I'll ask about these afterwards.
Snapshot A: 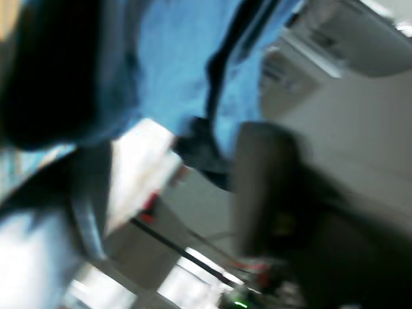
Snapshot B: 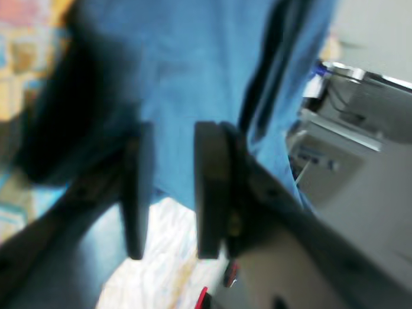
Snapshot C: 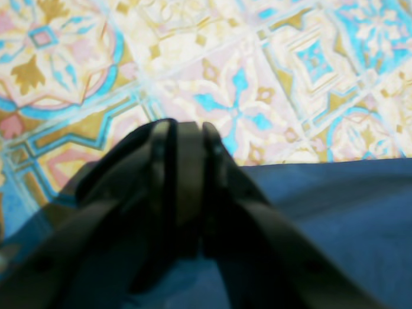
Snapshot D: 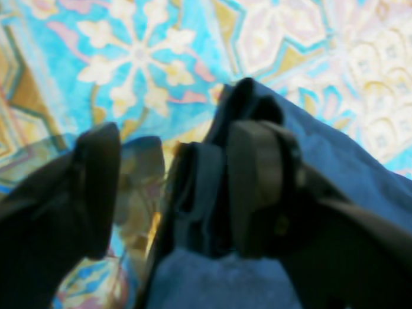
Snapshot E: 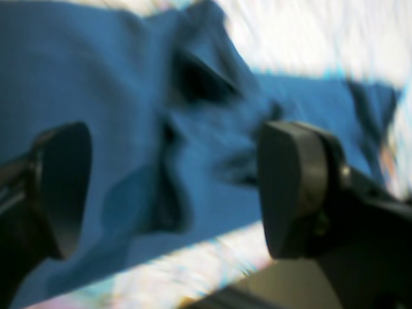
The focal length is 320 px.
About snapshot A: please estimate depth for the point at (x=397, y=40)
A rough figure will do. The depth is 1.3m.
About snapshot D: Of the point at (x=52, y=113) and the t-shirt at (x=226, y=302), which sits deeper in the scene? The t-shirt at (x=226, y=302) is farther.
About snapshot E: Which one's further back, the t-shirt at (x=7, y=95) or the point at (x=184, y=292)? The point at (x=184, y=292) is deeper.
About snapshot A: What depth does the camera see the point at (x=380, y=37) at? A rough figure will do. It's 1.4m away.
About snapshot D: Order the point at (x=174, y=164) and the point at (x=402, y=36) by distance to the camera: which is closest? The point at (x=174, y=164) sits closer.
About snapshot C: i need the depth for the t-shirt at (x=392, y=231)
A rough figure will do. It's roughly 0.2m from the lens.
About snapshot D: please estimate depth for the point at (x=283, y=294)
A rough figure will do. Depth: 0.2m.
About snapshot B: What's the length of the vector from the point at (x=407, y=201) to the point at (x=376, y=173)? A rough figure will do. Roughly 0.3m in a straight line.
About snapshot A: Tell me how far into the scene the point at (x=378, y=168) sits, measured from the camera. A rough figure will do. About 2.7m from the camera.
